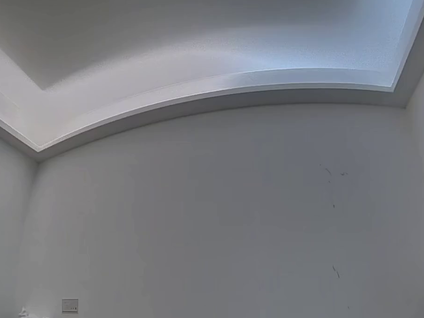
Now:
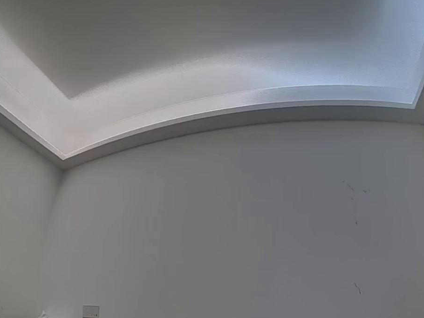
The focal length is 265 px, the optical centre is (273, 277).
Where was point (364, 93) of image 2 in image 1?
[343, 77]
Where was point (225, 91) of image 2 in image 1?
[201, 76]
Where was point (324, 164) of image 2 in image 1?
[301, 148]
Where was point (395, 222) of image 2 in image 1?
[373, 205]
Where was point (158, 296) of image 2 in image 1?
[136, 286]
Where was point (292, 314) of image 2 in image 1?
[271, 299]
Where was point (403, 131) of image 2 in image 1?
[382, 114]
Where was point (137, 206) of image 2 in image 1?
[112, 196]
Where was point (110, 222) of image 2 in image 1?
[86, 213]
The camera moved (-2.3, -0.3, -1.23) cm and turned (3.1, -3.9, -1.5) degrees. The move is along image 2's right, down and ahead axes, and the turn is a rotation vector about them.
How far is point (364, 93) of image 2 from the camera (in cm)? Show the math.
Same point in image 1: (343, 77)
Lens distortion: too large to triangulate
Estimated depth: about 157.6 cm
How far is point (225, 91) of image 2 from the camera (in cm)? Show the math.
Same point in image 1: (201, 76)
Lens distortion: too large to triangulate
Estimated depth: about 172.4 cm
